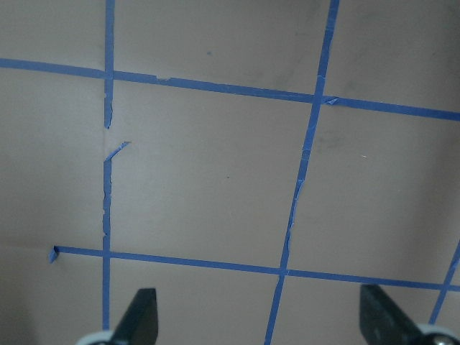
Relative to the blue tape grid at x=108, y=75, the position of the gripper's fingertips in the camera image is lower.
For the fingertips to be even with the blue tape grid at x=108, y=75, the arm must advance 234 mm.
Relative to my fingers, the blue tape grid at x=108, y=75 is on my left.
